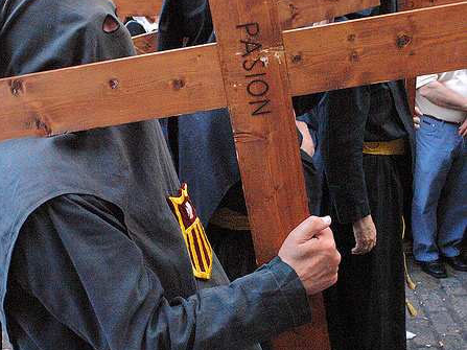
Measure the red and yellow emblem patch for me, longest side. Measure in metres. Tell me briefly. Estimated 0.19 metres.
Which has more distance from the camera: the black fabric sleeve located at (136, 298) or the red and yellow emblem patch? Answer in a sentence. The red and yellow emblem patch is the more distant one.
